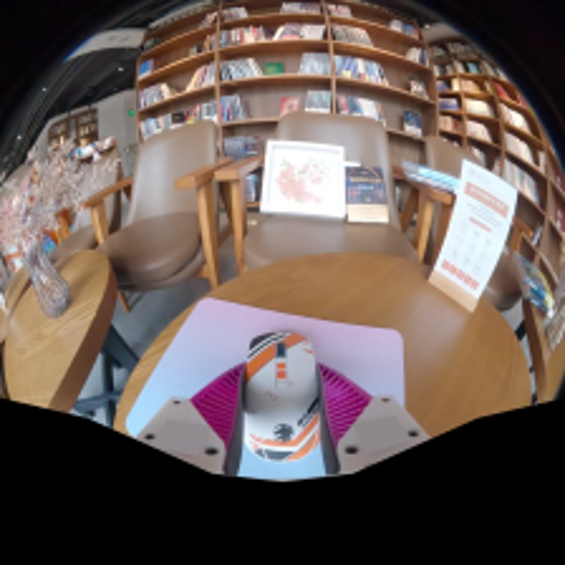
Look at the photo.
Between pixel (240, 139) and pixel (134, 288), the greater distance from the camera belongs to pixel (240, 139).
The camera is separated from pixel (392, 419) by 7.7 centimeters.
Pixel (132, 319) sits 92.6 centimeters from the camera.
Depth comparison of pixel (377, 311) and pixel (417, 238): the farther is pixel (417, 238).
distance from pixel (392, 419) to pixel (134, 288) is roughly 69.2 centimeters
In camera coordinates, pixel (124, 372) has a depth of 67.6 centimeters.
The vector from pixel (124, 372) to pixel (240, 139) has a length of 169.9 centimeters.
